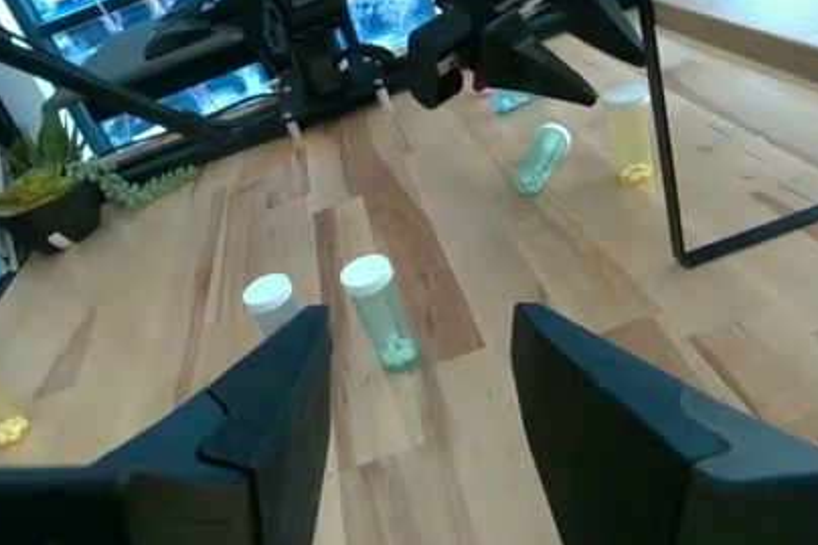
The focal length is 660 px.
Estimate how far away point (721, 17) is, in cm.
24.2
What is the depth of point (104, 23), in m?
3.421
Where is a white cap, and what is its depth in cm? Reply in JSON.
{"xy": [367, 274], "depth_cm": 33.2}
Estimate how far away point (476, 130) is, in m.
0.585
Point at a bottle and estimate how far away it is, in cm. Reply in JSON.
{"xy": [551, 144], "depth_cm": 48.4}
